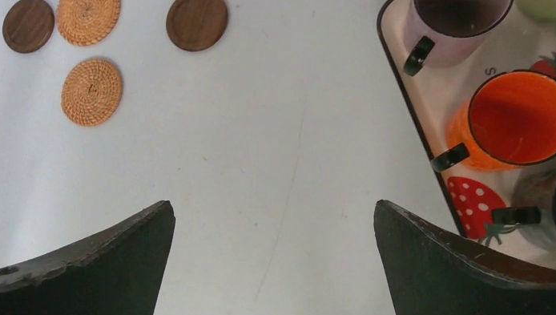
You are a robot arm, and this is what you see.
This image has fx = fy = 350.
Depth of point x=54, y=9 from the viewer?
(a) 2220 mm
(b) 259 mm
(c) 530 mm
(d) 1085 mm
c

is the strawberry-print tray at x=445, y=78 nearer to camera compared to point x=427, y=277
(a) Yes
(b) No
b

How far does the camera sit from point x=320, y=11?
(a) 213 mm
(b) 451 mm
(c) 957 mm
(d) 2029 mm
b

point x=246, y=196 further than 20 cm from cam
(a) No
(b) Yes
b

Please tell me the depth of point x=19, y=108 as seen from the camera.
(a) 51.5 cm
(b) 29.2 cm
a

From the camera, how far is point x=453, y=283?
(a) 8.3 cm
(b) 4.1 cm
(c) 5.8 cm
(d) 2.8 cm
a

